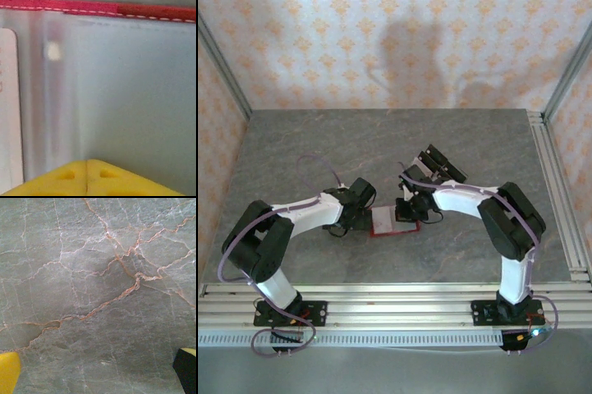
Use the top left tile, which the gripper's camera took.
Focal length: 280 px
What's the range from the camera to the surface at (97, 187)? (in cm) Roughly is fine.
7 centimetres

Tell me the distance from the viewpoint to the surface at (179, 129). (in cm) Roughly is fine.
8 centimetres

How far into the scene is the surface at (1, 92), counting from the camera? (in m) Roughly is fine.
0.10 metres

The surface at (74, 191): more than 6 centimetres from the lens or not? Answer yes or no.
Yes

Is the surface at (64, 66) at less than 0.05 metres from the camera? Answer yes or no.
No

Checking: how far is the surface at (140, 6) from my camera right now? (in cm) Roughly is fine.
7 centimetres

